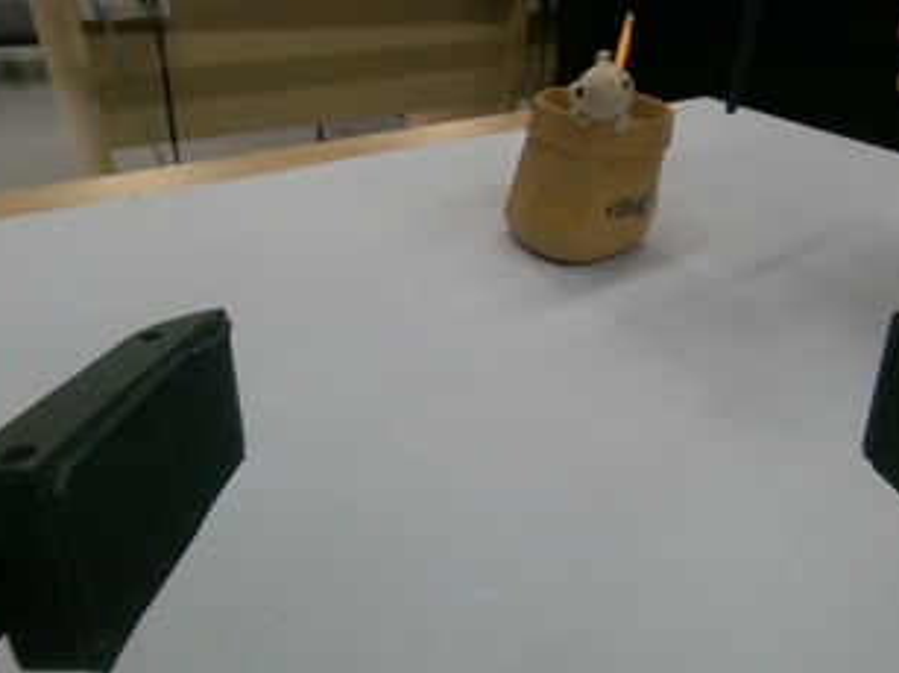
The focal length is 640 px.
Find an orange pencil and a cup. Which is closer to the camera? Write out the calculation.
Orange pencil: at (625, 33), depth: about 36.7 cm
Cup: at (584, 197), depth: about 32.2 cm
Depths: 32.2 < 36.7
Closer: cup
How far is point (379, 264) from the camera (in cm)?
33.1
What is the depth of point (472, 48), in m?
1.853
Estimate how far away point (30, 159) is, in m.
2.196
